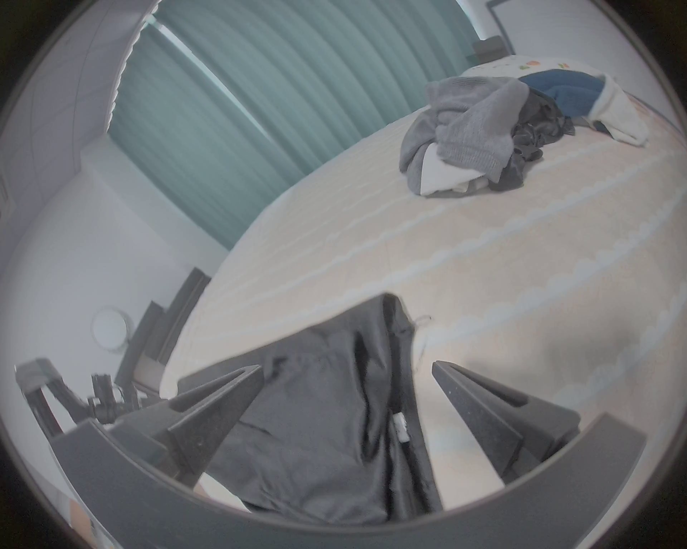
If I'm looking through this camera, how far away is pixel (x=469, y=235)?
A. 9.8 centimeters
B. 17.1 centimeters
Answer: B
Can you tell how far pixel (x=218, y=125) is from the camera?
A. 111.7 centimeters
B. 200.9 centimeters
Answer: A
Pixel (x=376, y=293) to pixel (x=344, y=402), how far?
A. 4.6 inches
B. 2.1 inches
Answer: A
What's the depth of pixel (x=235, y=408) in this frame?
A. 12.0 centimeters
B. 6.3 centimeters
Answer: B
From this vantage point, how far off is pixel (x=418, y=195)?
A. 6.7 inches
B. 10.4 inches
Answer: B
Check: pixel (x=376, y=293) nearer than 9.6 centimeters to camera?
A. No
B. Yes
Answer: A
